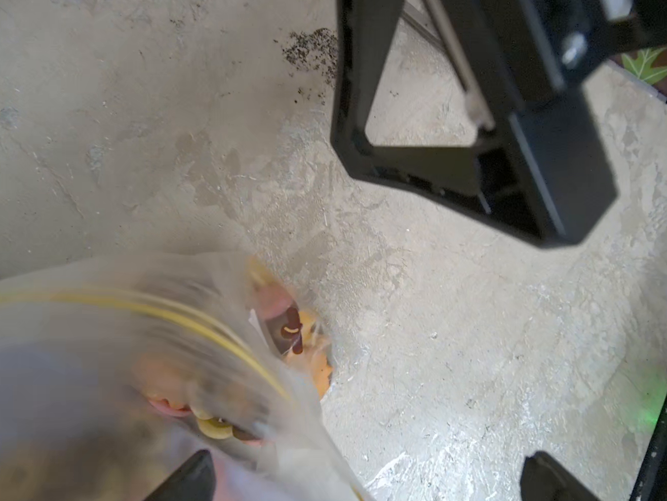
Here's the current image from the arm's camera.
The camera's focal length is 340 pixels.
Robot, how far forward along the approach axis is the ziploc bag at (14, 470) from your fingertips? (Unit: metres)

0.065 m

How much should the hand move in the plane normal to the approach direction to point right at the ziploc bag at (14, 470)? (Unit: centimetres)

left: 20.4 cm; down: 9.0 cm

